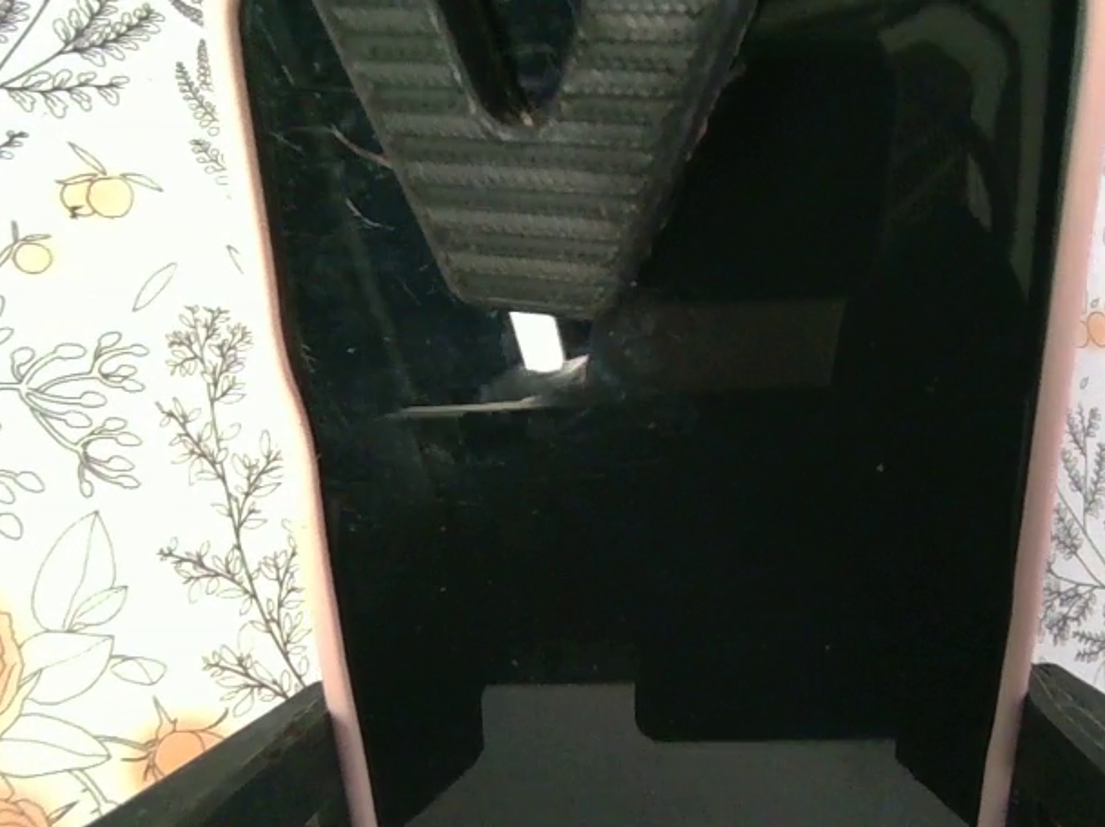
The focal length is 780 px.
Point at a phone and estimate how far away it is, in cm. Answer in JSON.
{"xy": [679, 280], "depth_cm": 7.2}
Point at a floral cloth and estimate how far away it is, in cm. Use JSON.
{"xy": [107, 506], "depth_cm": 16.8}
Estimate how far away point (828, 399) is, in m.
0.074
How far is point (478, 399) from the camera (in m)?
0.074
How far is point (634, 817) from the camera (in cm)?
8.4
